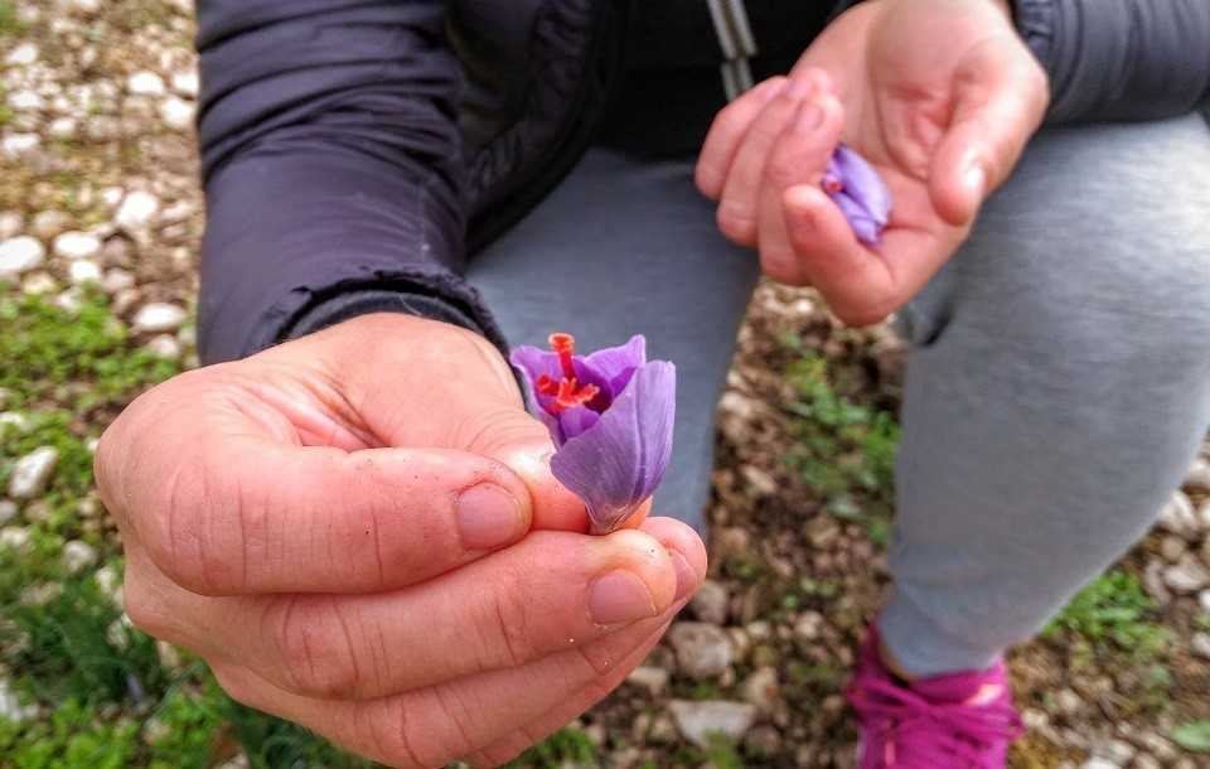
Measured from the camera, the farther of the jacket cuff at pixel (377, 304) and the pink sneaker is the pink sneaker.
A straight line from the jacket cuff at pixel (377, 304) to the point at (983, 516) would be 29 centimetres long.
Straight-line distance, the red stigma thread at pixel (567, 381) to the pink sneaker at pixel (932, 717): 39 centimetres.
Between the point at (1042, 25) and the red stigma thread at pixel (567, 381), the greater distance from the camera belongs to the point at (1042, 25).
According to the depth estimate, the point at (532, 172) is 68 centimetres from the camera.
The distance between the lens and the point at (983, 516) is 64 centimetres.
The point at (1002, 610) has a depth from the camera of 66 centimetres.
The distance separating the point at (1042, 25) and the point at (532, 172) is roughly 23 centimetres.
